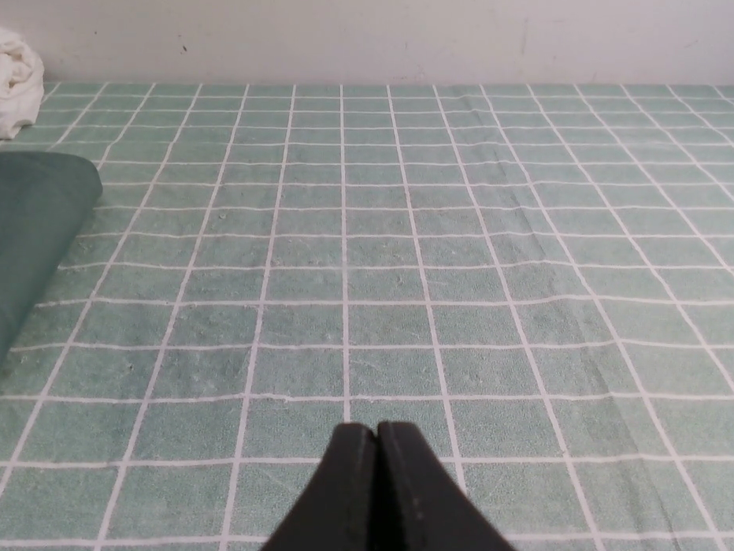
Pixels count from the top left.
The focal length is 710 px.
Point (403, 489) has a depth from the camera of 9.1 cm.
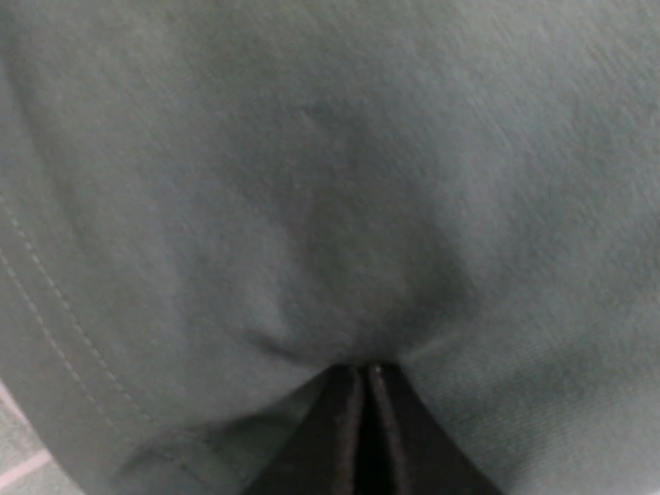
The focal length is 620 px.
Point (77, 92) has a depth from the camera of 10.6 cm.
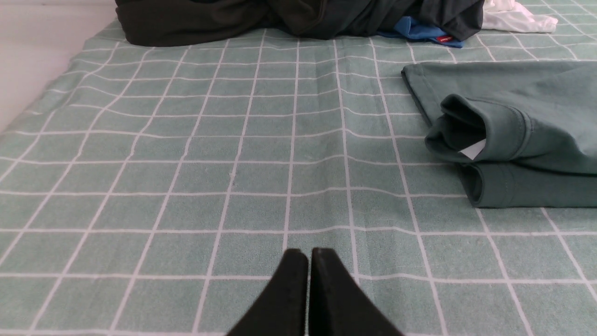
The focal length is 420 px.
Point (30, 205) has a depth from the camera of 32.4 cm.
